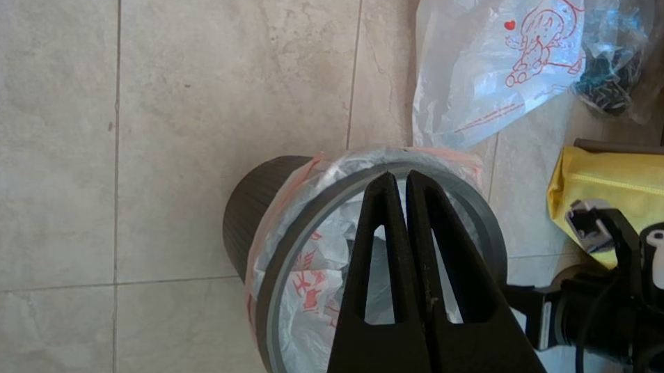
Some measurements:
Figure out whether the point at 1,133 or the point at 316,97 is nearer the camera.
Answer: point at 1,133
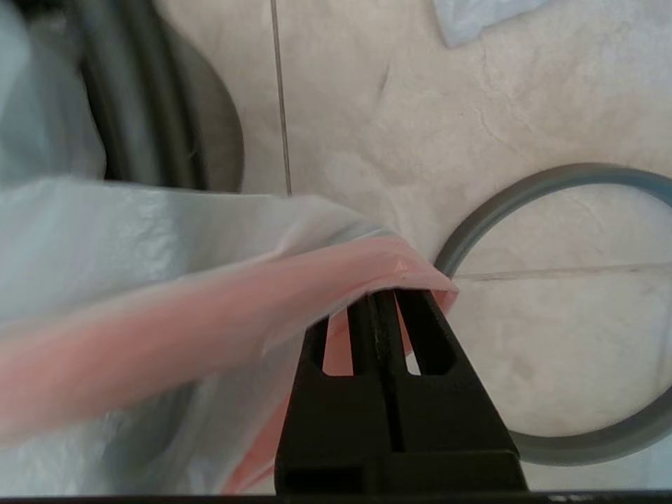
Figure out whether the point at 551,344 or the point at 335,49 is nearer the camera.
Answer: point at 335,49
